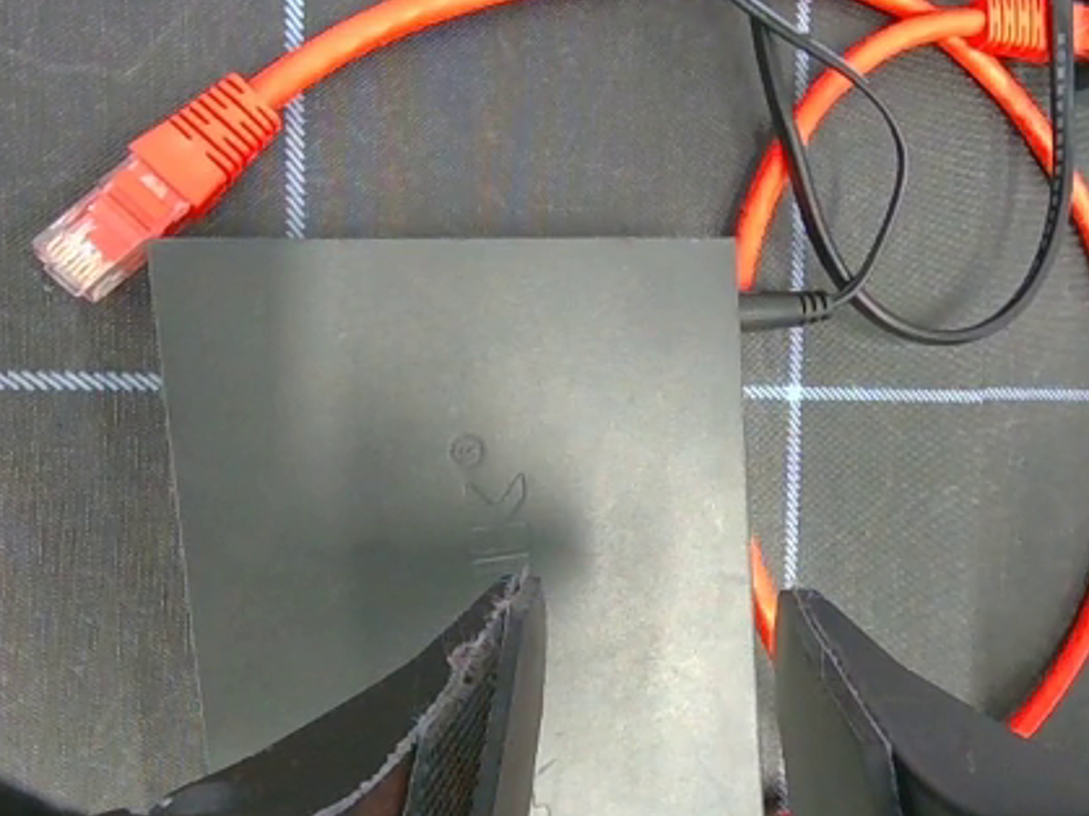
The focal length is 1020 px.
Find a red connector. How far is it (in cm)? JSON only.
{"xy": [178, 170], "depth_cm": 16.1}
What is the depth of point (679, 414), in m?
0.187
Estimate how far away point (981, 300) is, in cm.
24.7
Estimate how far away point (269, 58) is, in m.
0.176
